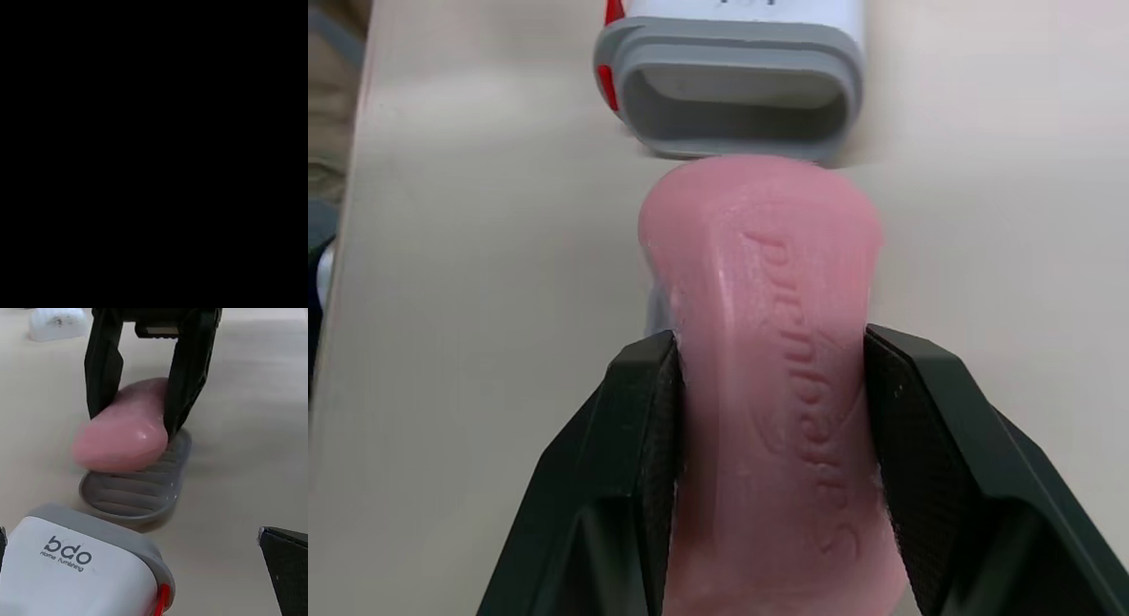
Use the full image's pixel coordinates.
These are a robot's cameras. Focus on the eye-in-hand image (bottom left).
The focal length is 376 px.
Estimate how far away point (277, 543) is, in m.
0.094
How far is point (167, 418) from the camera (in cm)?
17.8
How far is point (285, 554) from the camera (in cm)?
9.0
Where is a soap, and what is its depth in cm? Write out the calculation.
Location: (124, 435)
Opposite edges: (86, 426), (163, 424)
Apparent size = √((163 − 86)² + (426 − 424)²) = 77 px
Real size ≈ 3.6 cm
Depth = focal length × real size ÷ apparent size = 376 × 3.6 ÷ 77 = 17.6 cm
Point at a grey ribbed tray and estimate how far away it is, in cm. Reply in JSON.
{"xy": [137, 483], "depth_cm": 20.1}
